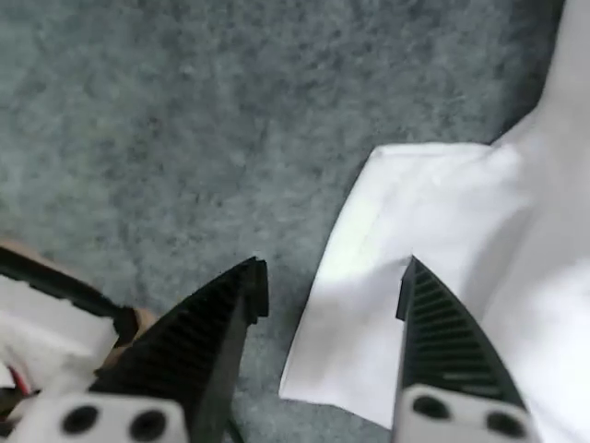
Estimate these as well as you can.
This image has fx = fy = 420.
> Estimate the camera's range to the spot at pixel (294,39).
3.9 inches
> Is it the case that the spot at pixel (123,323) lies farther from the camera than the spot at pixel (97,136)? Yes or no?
Yes
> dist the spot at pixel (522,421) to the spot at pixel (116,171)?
4.5 inches
